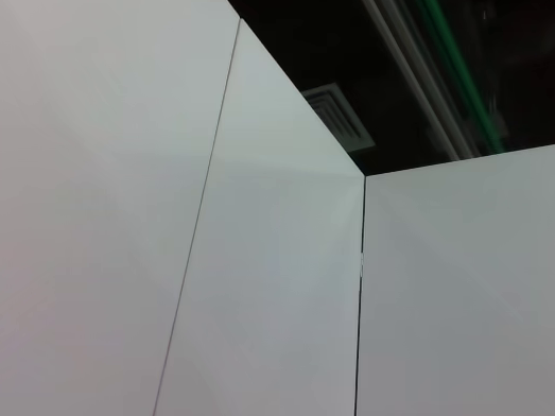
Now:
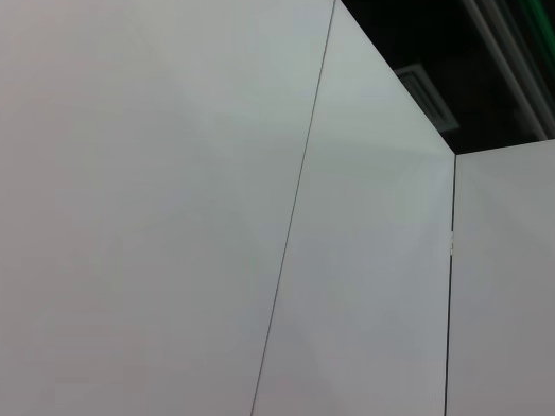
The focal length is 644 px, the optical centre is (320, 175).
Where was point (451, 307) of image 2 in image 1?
[360, 328]
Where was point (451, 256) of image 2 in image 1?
[361, 278]
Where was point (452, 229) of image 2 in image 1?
[362, 250]
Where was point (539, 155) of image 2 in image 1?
[444, 176]
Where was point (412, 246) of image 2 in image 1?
[320, 269]
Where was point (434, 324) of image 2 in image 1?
[343, 347]
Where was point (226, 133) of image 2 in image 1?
[119, 160]
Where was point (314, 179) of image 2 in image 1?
[217, 206]
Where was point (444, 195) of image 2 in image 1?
[353, 217]
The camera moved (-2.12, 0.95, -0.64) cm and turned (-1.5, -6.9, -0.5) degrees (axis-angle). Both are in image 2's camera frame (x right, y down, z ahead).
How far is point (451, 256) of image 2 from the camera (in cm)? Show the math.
Match in image 1: (361, 278)
Lens distortion: small
Without the rotation = (361, 278) rotated by (1.5, 6.9, 0.5) degrees = (439, 263)
Disparity in x = 439 - 451 = -12 px
Pixels from centre = 439 - 320 = 119 px
Depth = (focal length * move right - pixels from centre * move ahead) / disparity = (644 * (-2.12) - 119 * (-0.64)) / (-12) = (-1365.28 - (-76.16)) / (-12) = -1289.12 / (-12) = 107.4 cm
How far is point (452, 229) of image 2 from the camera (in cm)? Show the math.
Match in image 1: (362, 250)
Lens distortion: small
Without the rotation = (362, 250) rotated by (1.5, 6.9, 0.5) degrees = (440, 235)
Disparity in x = 440 - 452 = -12 px
Pixels from centre = 440 - 320 = 120 px
Depth = (focal length * move right - pixels from centre * move ahead) / disparity = (644 * (-2.12) - 120 * (-0.64)) / (-12) = (-1365.28 - (-76.8)) / (-12) = -1288.48 / (-12) = 107.4 cm
